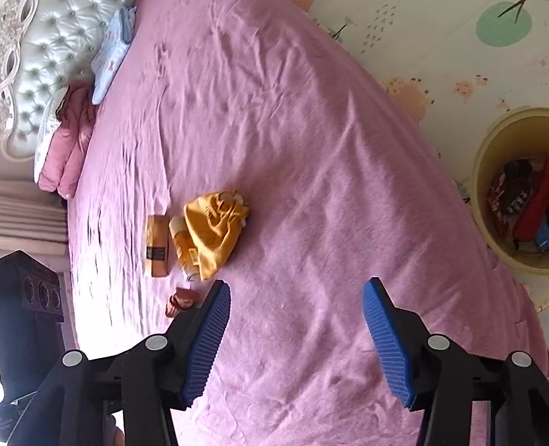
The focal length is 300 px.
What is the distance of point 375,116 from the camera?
320mm

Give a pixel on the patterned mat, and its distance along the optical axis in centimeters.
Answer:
[492,27], 54.9 centimeters

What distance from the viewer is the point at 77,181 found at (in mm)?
1652

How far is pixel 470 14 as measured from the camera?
0.591m

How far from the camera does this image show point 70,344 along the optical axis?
5.790ft

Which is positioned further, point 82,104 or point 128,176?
point 82,104

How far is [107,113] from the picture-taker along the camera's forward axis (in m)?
1.200

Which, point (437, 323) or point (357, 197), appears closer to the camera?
point (437, 323)

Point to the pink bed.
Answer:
(297, 175)

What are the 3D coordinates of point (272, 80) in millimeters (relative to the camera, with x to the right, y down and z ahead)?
(-5, -209, 406)

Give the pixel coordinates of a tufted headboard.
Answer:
(63, 9)

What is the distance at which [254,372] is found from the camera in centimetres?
37.5

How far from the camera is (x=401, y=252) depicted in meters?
0.259

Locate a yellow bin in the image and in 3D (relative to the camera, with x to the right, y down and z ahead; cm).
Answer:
(542, 189), at (57.3, -6.6, 44.5)

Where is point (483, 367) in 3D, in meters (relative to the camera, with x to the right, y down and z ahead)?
(0.062, 0.045, 0.066)

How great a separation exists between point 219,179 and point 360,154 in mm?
240

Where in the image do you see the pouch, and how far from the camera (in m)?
[213, 230], 0.405 m

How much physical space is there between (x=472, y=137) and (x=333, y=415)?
2.330ft

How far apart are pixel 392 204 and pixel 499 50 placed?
0.733 metres

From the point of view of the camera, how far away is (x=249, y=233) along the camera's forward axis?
15.89 inches

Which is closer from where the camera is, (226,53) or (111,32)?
(226,53)

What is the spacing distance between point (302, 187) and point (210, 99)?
28.8 centimetres
